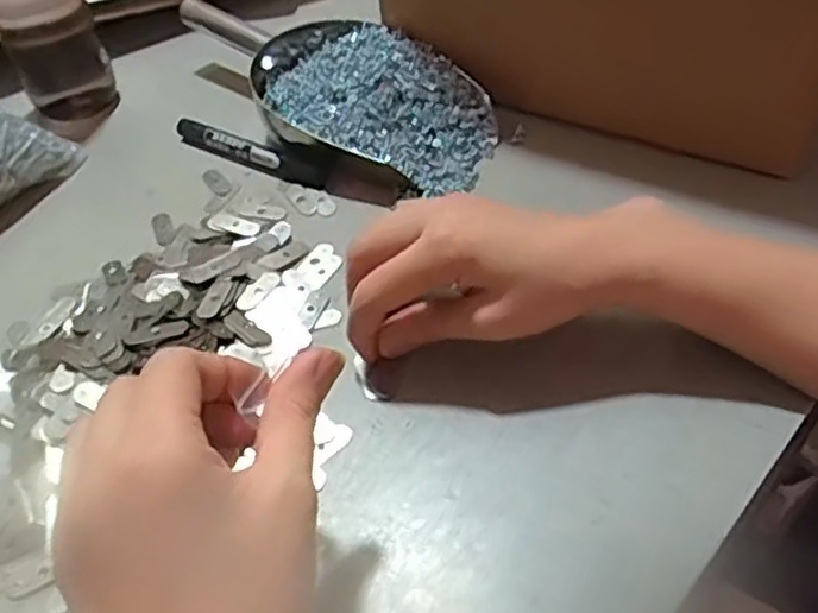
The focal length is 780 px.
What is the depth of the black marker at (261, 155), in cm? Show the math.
Edge pixels: (177, 133), (329, 175)
Physical span parallel to the image plane ≈ 11.0 cm
Span in the image = √((329 - 177)² + (175 - 133)²) = 158 px
Distance from the camera = focal length × physical span / span in the image = 780 × 11.0 / 158 = 54.3 cm
